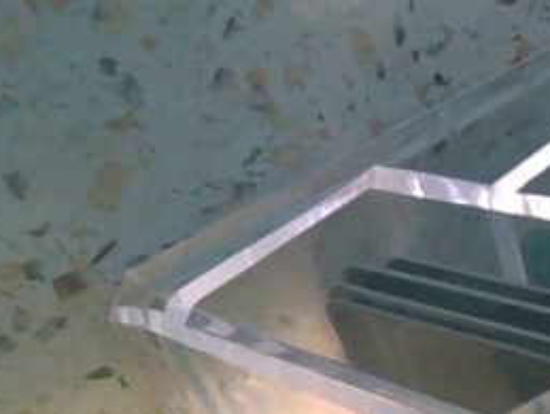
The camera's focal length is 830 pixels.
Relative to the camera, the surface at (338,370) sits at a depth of 7 cm.
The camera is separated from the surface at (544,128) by 10 cm.
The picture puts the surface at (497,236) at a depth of 9 cm.
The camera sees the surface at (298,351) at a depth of 8 cm.
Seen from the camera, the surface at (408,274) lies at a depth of 9 cm.
